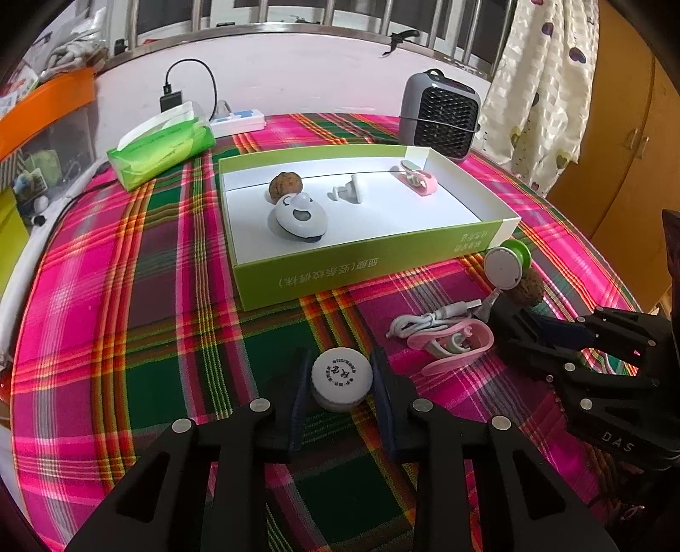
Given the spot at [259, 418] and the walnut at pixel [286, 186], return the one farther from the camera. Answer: the walnut at pixel [286, 186]
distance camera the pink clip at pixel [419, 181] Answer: Estimated at 24.8cm.
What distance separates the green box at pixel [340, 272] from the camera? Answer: Looks like 14.8cm.
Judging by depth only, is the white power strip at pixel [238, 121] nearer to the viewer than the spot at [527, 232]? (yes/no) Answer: no
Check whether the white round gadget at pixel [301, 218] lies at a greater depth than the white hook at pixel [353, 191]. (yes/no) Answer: no
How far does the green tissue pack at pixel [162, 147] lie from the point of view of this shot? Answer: Depth: 23.3cm.
